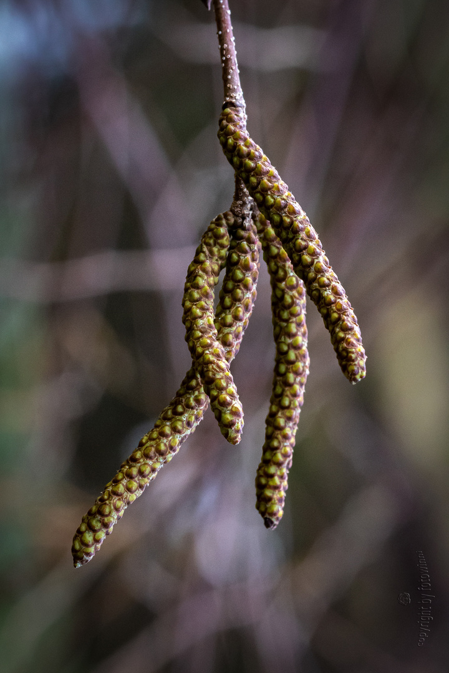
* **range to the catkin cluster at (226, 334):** 0.075 metres
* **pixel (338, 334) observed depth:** 0.064 metres
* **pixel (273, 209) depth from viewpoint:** 0.070 metres
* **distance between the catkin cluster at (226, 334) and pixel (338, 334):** 0.015 metres
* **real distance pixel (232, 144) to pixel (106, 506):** 0.040 metres
